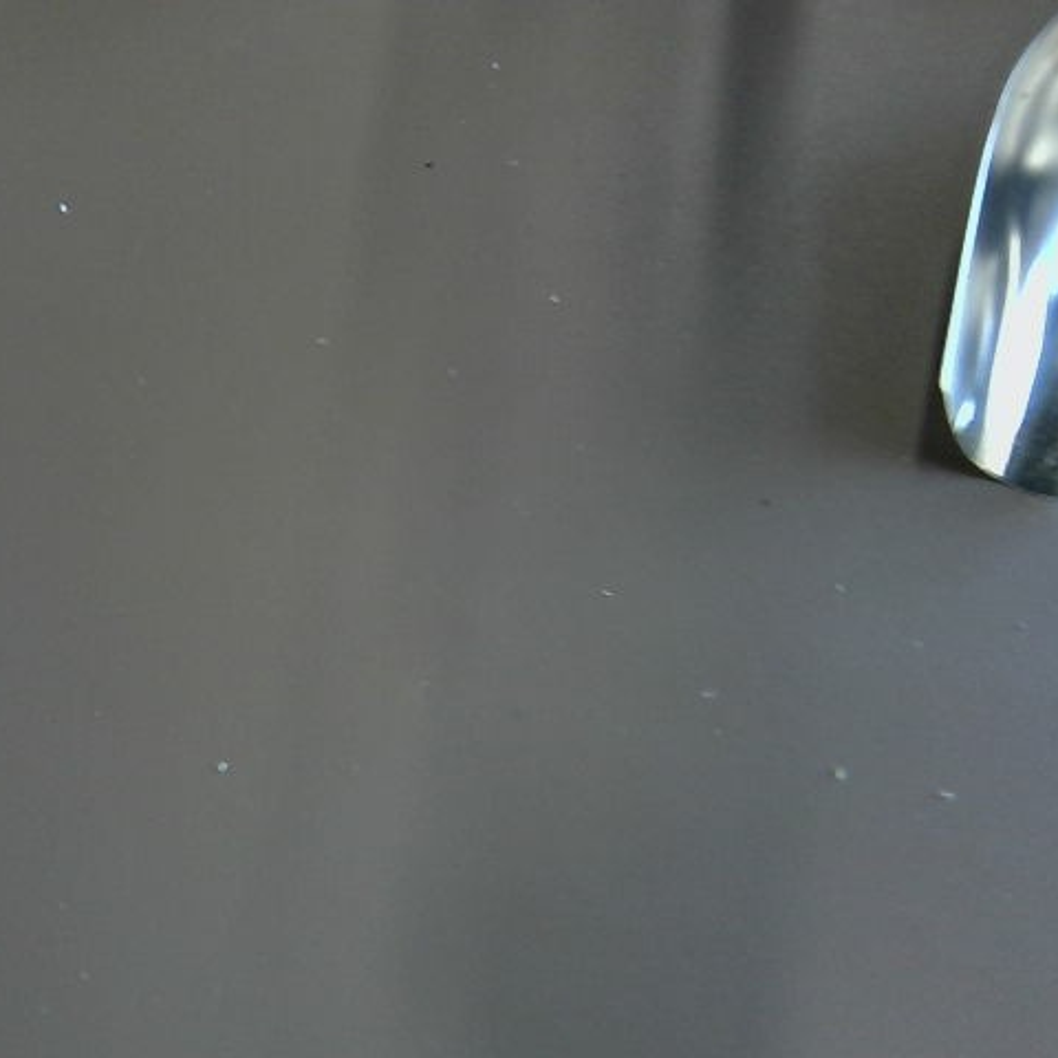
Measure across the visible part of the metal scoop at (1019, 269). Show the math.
Physical size ≈ 12.3 cm
Edges: (1019, 60), (1019, 486)
Apparent size = 486 − 60 = 426 px
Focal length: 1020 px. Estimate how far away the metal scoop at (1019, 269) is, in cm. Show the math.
Distance = focal length × physical size ÷ apparent size = 1020 × 12.3 ÷ 426 = 29.5 cm
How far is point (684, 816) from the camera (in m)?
0.312
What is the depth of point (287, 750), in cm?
34.7
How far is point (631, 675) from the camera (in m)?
0.323
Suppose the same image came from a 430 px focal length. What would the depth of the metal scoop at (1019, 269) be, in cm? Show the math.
Distance = focal length × physical size ÷ apparent size = 430 × 12.3 ÷ 426 = 12.4 cm
